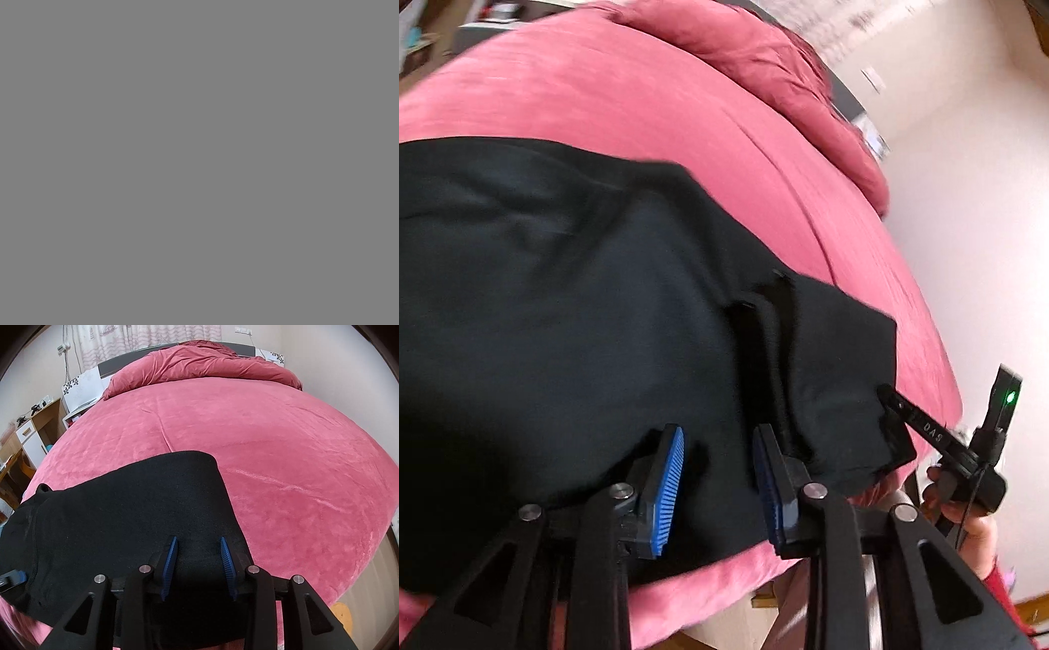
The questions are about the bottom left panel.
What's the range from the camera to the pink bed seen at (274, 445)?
23.9 centimeters
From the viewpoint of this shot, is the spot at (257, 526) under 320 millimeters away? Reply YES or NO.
YES
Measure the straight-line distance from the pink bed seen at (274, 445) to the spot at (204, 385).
56.1 centimeters
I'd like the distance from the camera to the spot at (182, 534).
13.0 centimeters
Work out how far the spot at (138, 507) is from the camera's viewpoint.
15.2 centimeters
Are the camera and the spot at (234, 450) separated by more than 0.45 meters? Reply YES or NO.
NO
